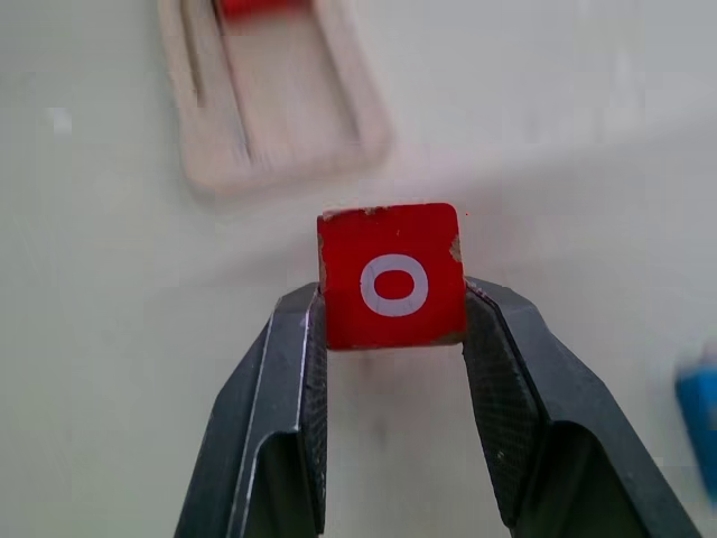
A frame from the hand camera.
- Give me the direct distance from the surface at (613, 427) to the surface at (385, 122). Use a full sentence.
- The actual distance between the surface at (613, 427) and the surface at (385, 122) is close to 11.2 cm.
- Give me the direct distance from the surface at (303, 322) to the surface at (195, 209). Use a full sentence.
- The actual distance between the surface at (303, 322) and the surface at (195, 209) is close to 7.1 cm.
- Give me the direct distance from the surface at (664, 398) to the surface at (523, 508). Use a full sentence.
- The actual distance between the surface at (664, 398) and the surface at (523, 508) is close to 8.2 cm.
